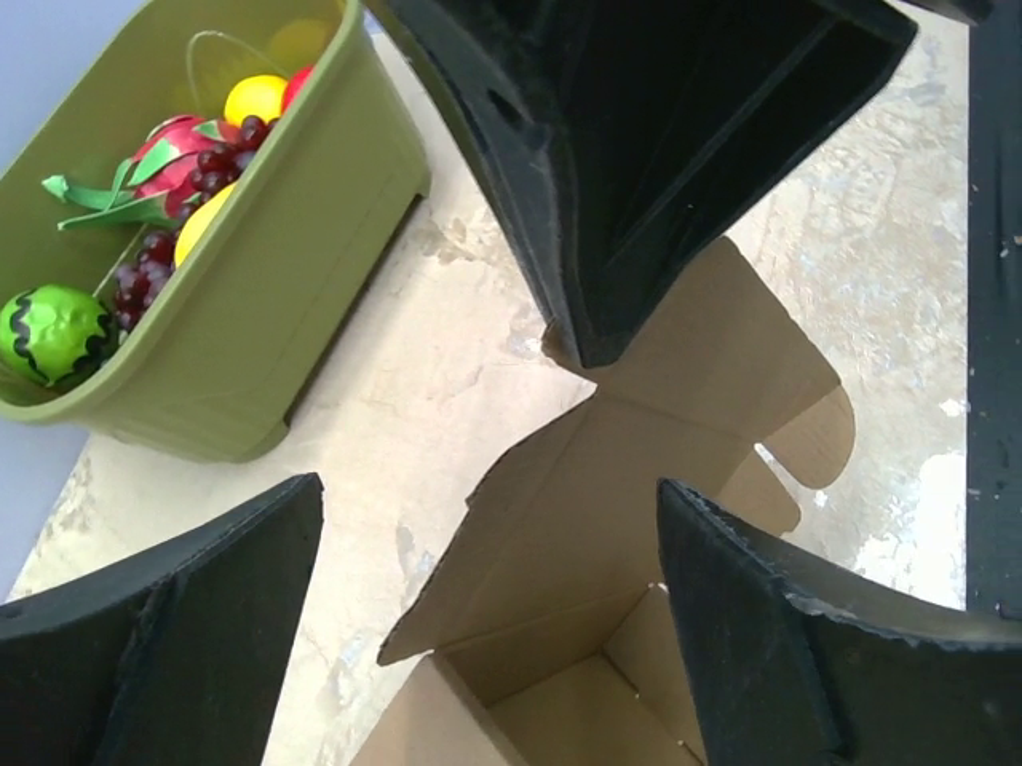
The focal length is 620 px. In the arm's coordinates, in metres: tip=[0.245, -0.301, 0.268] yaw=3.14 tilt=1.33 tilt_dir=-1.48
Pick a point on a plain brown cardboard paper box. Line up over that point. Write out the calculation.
Plain brown cardboard paper box: pixel (551, 511)
Going straight down, the gripper lands at: (517, 512)
Gap right in the image ≈ 0.004 m
Gap up in the image ≈ 0.005 m
Image right, in the arm's axes = (cos(yaw), sin(yaw)) = (cos(3.14), sin(3.14)) = (-1.000, 0.002)
Image up, in the arm's axes = (-sin(yaw), cos(yaw)) = (-0.002, -1.000)
Move = gap right · image right + gap up · image up = 0.004 · (-1.000, 0.002) + 0.005 · (-0.002, -1.000) = (-0.004, -0.005) m
New position = tip + move = (0.245, -0.301) + (-0.004, -0.005) = (0.241, -0.306) m
Length of the move = √((-0.004)² + (-0.005)²) = 0.006 m
Already lined up (within 0.02 m)? 0.006 < 0.02, so yes
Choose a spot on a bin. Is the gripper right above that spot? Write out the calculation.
Bin: pixel (203, 383)
Going straight down, the gripper lands at: (517, 512)
Gap right in the image ≈ -0.267 m
Gap up in the image ≈ 0.145 m
Image right, in the arm's axes = (cos(yaw), sin(yaw)) = (cos(3.14), sin(3.14)) = (-1.000, 0.002)
Image up, in the arm's axes = (-sin(yaw), cos(yaw)) = (-0.002, -1.000)
Move = gap right · image right + gap up · image up = -0.267 · (-1.000, 0.002) + 0.145 · (-0.002, -1.000) = (0.267, -0.146) m
New position = tip + move = (0.245, -0.301) + (0.267, -0.146) = (0.512, -0.447) m
Length of the move = √(0.267² + (-0.146)²) = 0.304 m
Lined up (within 0.02 m)? 0.304 ≥ 0.02, so no
